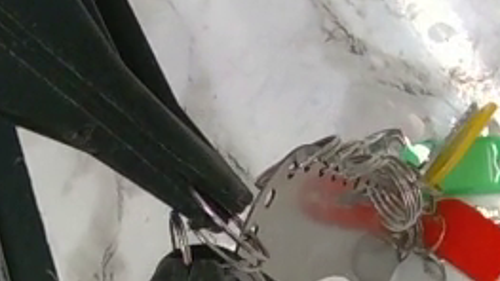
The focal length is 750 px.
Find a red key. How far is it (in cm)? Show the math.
Pixel: (476, 245)
Endpoints: (467, 274), (499, 226)
Size in the image = √((499 - 467)² + (274 - 226)²) = 58 px
Actual size ≈ 2.1 cm
Depth = focal length × actual size / size in the image = 750 × 2.1 / 58 = 27.2 cm
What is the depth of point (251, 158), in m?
0.329
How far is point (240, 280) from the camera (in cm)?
15.6
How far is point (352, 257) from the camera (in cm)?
20.2
